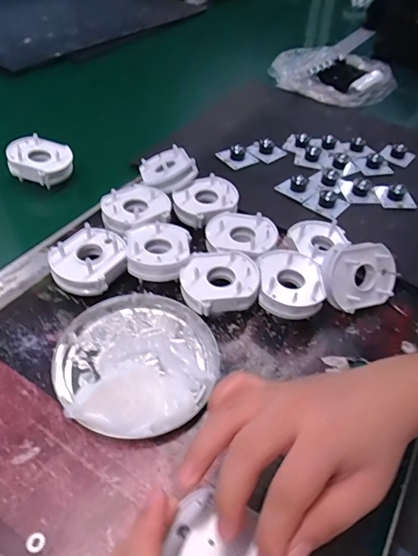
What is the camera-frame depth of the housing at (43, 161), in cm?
49.5
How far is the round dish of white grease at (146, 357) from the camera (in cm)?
33.6
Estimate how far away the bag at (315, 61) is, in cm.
77.1
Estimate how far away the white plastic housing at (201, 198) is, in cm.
45.9
